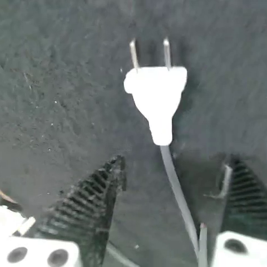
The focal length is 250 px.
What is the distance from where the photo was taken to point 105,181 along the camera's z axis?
0.110 m

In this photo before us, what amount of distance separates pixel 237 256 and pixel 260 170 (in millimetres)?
66

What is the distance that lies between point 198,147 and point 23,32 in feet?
0.333

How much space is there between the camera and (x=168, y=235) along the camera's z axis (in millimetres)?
183

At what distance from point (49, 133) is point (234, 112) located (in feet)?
0.347

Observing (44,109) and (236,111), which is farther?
(44,109)

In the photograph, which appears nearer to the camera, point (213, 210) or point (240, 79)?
point (240, 79)

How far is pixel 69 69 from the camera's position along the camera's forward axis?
0.125m

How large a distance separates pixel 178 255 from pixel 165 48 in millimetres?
159

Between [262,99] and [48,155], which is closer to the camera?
[262,99]

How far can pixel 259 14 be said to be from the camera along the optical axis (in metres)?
0.088

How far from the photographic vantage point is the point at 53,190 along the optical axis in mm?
192

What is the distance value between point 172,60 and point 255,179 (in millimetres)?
62

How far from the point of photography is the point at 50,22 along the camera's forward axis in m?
0.113

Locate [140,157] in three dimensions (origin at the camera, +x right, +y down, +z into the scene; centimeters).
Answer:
(0.4, 1.4, 14.6)

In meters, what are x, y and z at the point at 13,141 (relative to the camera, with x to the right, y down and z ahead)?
(-0.079, 0.006, 0.170)

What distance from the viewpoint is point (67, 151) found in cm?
16.1

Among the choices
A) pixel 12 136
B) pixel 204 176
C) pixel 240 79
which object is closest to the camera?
pixel 240 79

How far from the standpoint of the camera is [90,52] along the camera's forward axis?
11.6cm

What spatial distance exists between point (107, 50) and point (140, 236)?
142 millimetres

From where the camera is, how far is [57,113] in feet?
0.474

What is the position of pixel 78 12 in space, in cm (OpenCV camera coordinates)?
(-2.3, -5.1, 10.7)

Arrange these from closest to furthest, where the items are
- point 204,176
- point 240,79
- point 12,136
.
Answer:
point 240,79
point 204,176
point 12,136
